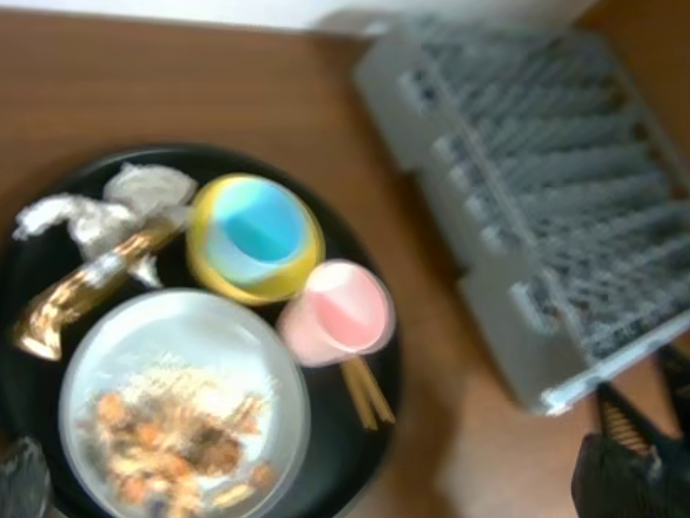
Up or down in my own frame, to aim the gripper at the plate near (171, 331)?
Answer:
down
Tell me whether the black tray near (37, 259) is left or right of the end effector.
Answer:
left
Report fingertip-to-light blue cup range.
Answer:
0.357 m
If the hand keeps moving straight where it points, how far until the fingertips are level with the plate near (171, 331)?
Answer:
0.304 m
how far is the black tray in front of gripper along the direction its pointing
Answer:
0.311 m
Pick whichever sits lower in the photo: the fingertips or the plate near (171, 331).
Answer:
the fingertips
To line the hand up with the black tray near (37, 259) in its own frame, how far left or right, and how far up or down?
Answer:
0.216 m left; 0.102 m down
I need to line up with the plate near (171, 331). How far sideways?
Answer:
0.117 m left
